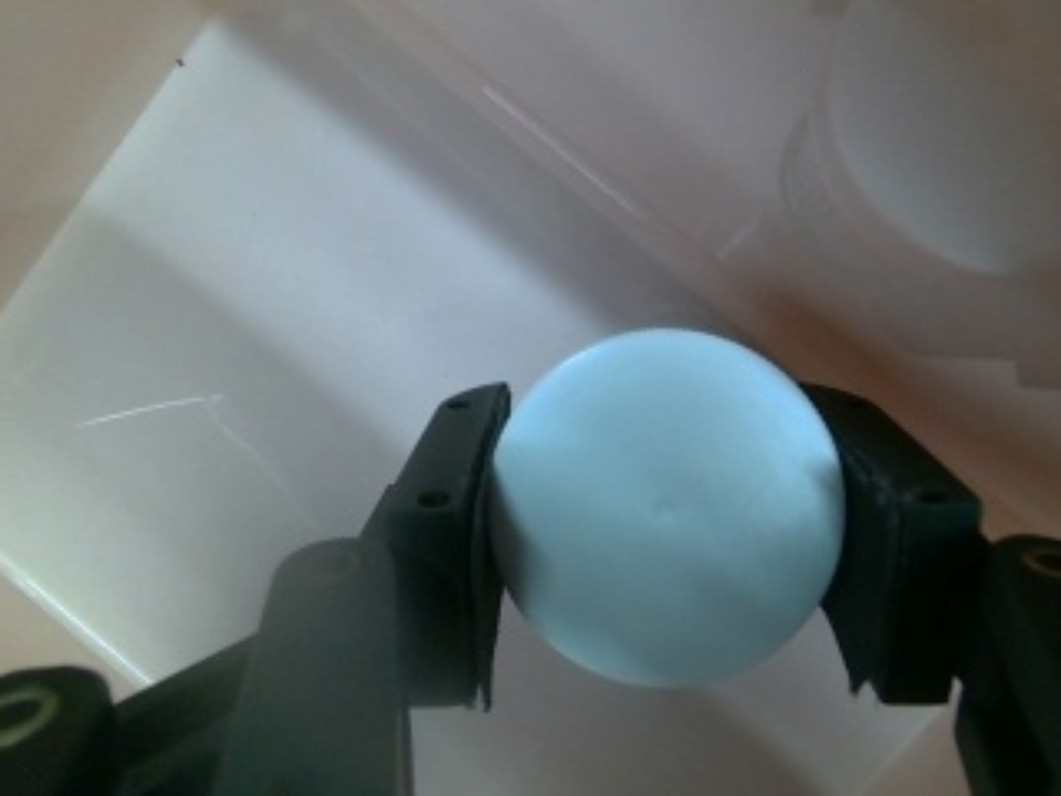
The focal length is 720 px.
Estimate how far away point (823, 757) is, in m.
0.151
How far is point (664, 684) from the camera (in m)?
0.082
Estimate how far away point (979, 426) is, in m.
0.141
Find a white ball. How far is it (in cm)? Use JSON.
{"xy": [671, 482], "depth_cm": 8.2}
